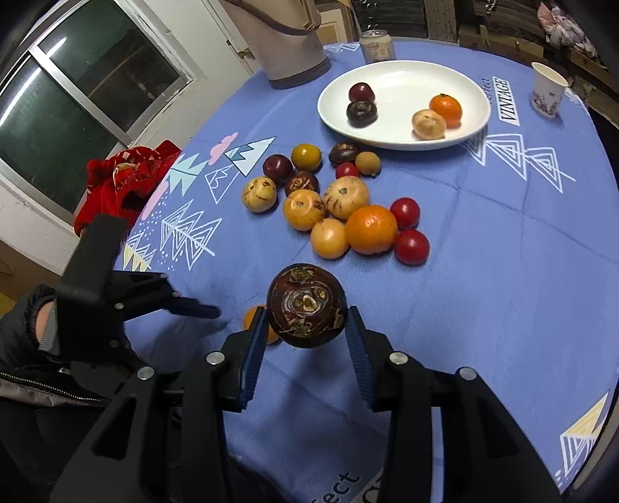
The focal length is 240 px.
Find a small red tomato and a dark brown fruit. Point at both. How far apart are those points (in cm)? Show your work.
Small red tomato: at (411, 247), depth ≈ 18.7 cm
Dark brown fruit: at (306, 299), depth ≈ 10.7 cm
Offset in the image plane ≈ 9.3 cm
Depth offset = 18.7 - 10.7 = 8.0 cm
Straight-line distance = √(offset in the image plane² + depth offset²) = √(9.3² + 8.0²) = 12.3 cm
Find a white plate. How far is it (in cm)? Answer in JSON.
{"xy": [405, 88], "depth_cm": 29.8}
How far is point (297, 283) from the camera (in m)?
0.112
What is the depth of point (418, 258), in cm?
18.8
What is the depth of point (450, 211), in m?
0.207
